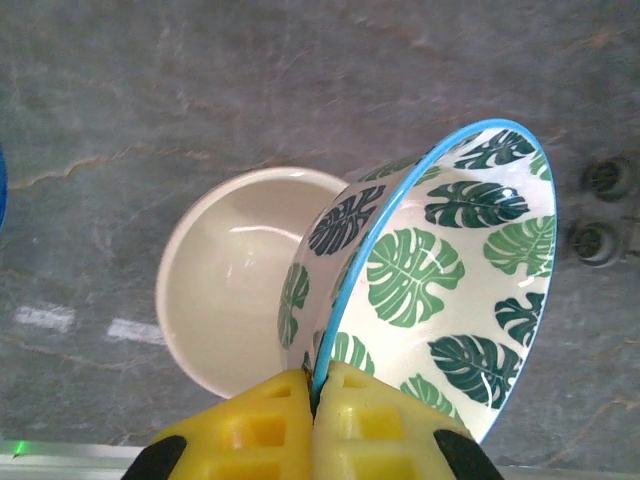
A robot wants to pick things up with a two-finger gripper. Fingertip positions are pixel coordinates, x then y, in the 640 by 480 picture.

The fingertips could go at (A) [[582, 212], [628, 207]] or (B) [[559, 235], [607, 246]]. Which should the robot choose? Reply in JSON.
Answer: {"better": "B", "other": "slips"}

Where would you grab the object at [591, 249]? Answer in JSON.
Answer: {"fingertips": [[582, 208], [585, 272]]}

